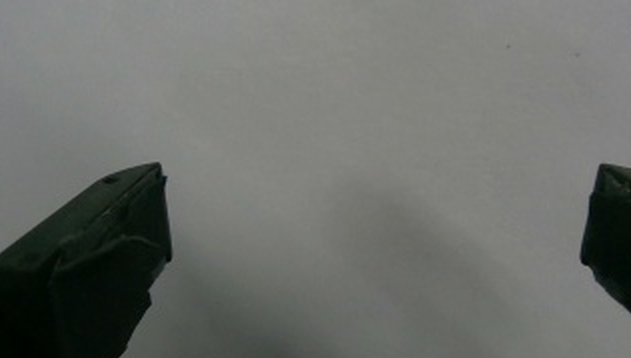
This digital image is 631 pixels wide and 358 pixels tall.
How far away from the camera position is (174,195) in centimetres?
15.5

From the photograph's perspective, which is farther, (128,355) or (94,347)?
(128,355)

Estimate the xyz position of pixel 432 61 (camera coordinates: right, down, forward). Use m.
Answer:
(0.043, -0.043, 0.156)

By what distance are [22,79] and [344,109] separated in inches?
4.63

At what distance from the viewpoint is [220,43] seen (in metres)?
0.159

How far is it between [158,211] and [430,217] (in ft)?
0.315

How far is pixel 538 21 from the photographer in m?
0.156

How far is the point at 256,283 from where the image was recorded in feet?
0.500

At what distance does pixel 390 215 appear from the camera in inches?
6.00

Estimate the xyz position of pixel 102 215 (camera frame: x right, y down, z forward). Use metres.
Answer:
(-0.035, 0.006, 0.072)

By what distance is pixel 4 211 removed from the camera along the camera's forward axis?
0.512ft

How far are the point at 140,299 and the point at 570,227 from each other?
139mm

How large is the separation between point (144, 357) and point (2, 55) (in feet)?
0.395

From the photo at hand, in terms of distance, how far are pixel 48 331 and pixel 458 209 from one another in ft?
0.412

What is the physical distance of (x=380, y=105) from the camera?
15.5 cm

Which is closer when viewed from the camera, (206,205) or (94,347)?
(94,347)

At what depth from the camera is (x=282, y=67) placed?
0.158m

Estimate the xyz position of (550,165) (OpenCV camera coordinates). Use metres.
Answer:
(0.084, -0.005, 0.152)

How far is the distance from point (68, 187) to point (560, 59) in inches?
7.24

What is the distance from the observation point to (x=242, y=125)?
0.156 m
